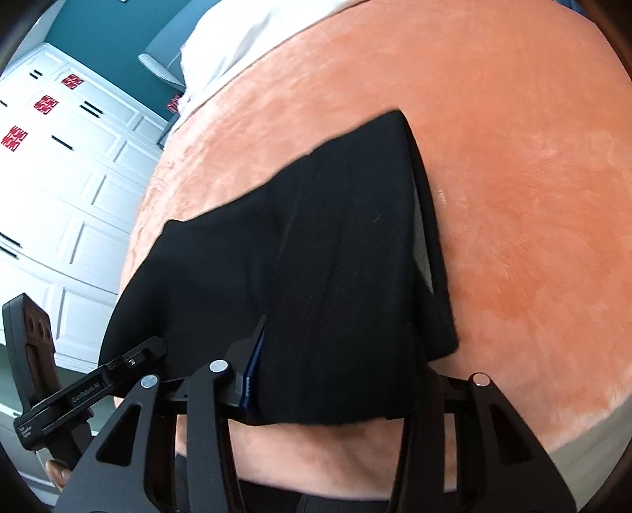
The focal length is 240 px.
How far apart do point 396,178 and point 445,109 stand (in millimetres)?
143

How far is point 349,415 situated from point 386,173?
0.415 ft

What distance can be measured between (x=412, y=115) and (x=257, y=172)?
0.212 metres

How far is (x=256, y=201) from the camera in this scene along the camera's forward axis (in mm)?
221

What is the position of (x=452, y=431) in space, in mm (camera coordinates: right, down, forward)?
(81, 104, 99)

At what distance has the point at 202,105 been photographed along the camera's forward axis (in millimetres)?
865

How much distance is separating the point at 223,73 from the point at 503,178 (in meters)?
1.133

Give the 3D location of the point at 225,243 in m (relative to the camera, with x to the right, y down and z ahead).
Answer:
(-0.086, -0.012, 0.224)

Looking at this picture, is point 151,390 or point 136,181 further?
point 136,181

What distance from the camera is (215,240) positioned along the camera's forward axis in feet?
0.764

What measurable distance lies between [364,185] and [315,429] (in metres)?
0.173

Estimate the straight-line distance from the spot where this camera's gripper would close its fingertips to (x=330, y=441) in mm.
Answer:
97

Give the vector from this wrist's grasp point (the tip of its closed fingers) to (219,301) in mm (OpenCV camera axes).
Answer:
(-82, 2, 64)

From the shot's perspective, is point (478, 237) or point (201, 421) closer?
point (201, 421)

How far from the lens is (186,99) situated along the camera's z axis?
43.20 inches

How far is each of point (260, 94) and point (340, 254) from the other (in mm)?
531

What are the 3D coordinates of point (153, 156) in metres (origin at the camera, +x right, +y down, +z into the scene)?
(-1.283, -0.787, 1.507)

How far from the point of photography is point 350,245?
0.126m

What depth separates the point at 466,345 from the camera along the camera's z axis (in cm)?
11.7

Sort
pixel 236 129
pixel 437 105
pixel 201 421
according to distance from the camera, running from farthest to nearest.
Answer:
1. pixel 236 129
2. pixel 437 105
3. pixel 201 421

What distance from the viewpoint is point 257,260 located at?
0.624ft

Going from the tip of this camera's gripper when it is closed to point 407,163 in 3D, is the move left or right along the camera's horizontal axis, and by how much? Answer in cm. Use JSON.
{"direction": "right", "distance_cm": 5.2}

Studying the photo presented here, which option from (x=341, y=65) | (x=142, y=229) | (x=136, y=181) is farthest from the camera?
(x=136, y=181)

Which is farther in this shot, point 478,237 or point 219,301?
point 219,301

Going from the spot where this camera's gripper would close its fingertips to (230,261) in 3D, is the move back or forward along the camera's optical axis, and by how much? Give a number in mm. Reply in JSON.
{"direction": "forward", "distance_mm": 80}

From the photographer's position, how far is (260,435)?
166 mm

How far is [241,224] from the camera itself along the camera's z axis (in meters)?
0.224
